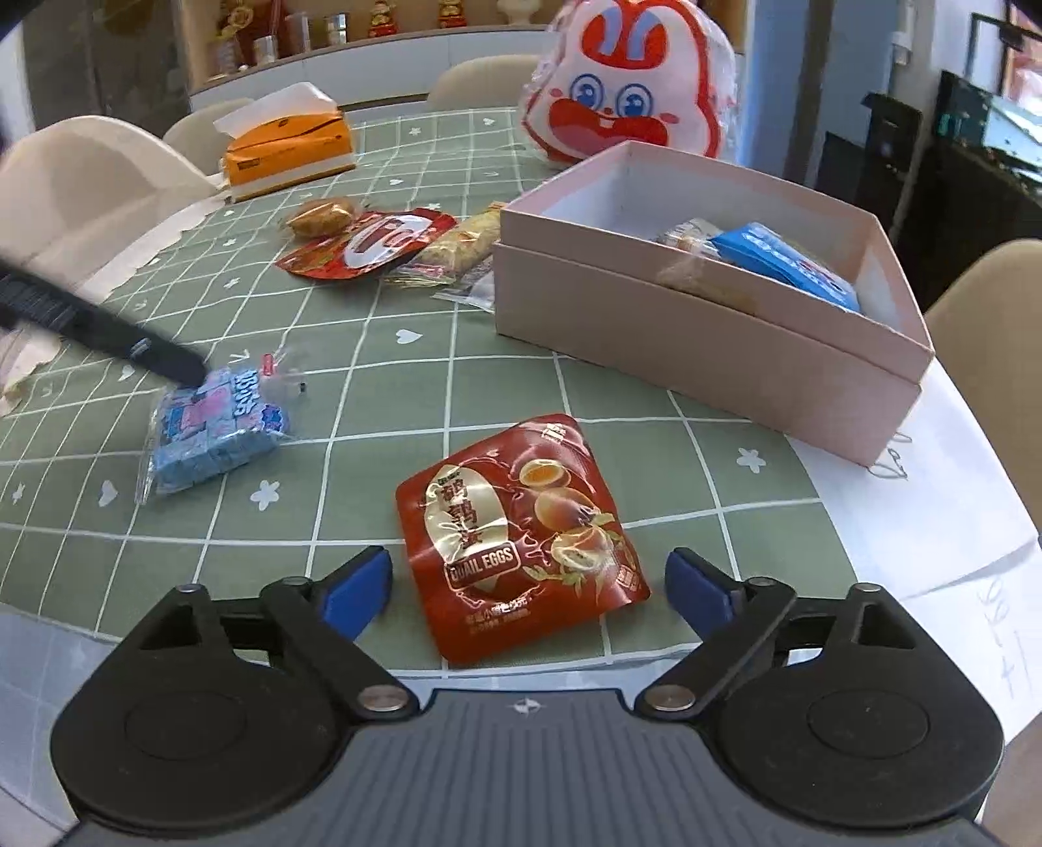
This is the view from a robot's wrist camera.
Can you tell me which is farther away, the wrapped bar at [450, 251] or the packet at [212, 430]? The wrapped bar
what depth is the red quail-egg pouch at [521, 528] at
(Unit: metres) 0.153 metres
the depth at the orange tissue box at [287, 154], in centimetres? 44.1 centimetres
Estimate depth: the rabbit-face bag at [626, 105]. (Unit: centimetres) 36.8 centimetres
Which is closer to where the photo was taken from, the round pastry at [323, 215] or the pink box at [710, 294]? The pink box
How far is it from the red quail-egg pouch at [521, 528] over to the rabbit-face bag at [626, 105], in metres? 0.412 metres
